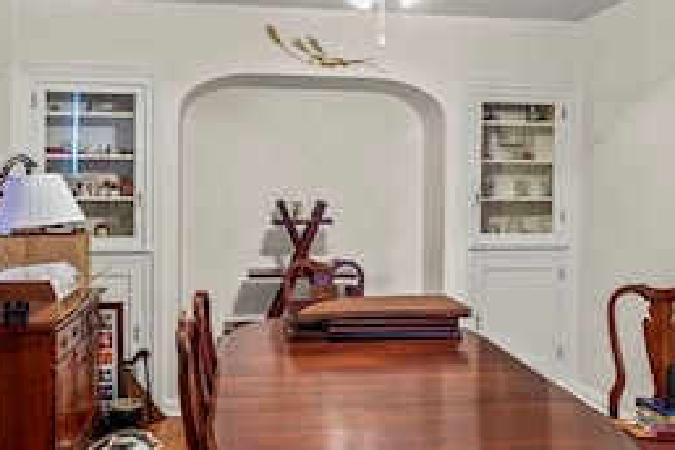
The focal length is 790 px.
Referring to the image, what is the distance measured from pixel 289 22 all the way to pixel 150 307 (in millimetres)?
1872

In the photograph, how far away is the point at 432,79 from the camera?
4.85 metres

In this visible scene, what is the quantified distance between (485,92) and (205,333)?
3.05m

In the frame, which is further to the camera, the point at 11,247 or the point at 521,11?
the point at 521,11

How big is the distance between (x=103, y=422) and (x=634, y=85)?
3441 mm

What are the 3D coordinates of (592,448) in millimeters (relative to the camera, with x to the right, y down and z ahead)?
(586, 509, 1782)

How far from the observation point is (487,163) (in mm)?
5012

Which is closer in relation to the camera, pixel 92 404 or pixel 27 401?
pixel 27 401

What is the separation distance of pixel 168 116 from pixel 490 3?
78.1 inches

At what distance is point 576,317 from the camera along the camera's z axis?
5.07m

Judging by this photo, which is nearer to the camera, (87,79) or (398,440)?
(398,440)

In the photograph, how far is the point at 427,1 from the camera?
4.53 m

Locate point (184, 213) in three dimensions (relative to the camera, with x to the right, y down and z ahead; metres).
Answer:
(-0.97, -0.08, 5.11)

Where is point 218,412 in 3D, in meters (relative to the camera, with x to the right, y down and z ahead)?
(-0.30, 0.48, 2.07)

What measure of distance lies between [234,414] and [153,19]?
124 inches

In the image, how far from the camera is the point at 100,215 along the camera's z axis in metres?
4.75

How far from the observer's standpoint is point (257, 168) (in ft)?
17.0

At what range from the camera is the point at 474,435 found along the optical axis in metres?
1.85

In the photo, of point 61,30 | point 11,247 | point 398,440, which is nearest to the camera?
point 398,440

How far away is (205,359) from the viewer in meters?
2.40

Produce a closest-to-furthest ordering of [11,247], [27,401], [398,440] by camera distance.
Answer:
[398,440], [27,401], [11,247]

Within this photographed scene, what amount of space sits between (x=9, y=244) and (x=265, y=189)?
5.94ft

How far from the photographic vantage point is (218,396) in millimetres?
2218
